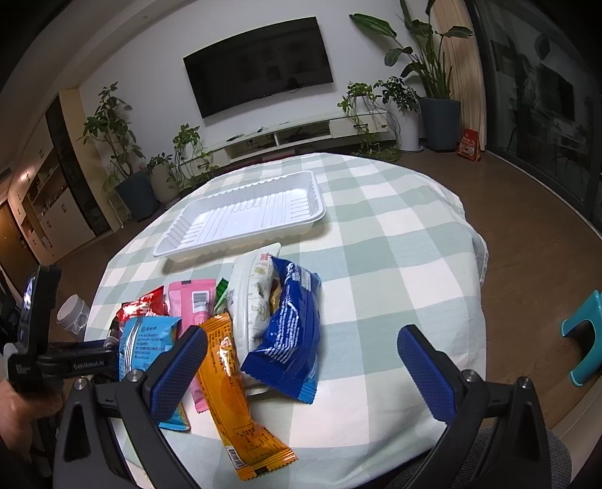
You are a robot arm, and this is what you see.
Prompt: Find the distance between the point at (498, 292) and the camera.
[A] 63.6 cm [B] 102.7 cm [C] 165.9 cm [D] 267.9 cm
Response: A

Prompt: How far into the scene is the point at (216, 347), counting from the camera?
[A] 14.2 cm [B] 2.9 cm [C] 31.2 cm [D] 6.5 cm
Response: A

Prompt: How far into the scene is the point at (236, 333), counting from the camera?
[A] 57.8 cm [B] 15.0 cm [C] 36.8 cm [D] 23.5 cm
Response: B

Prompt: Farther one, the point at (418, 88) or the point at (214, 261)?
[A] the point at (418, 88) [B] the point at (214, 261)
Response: A

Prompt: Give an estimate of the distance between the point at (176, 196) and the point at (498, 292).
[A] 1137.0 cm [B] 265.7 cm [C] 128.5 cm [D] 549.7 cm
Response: B

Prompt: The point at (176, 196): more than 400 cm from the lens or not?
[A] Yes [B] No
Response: B

